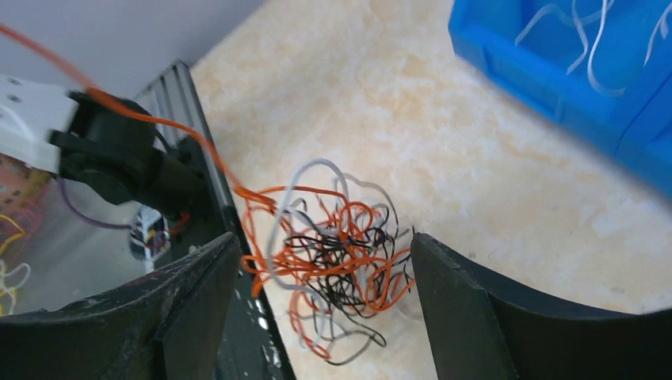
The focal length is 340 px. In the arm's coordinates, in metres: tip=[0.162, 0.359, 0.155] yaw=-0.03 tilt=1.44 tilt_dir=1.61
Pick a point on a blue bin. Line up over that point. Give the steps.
Blue bin: pixel (624, 123)
Going straight down, the gripper lands at: (409, 306)
Gap right in the picture ≈ 0.145 m
Gap up in the picture ≈ 0.067 m
Picture right, in the arm's axes = (cos(yaw), sin(yaw)) = (cos(-0.03), sin(-0.03)) = (1.000, -0.030)
Picture up, in the arm's axes = (-sin(yaw), cos(yaw)) = (0.030, 1.000)
Move = gap right · picture right + gap up · picture up = 0.145 · (1.000, -0.030) + 0.067 · (0.030, 1.000) = (0.147, 0.063) m
New position = tip + move = (0.162, 0.359) + (0.147, 0.063) = (0.309, 0.422) m
Length of the move = √(0.147² + 0.063²) = 0.160 m
Lined up before the move (within 0.02 m)? 0.160 ≥ 0.02, so no
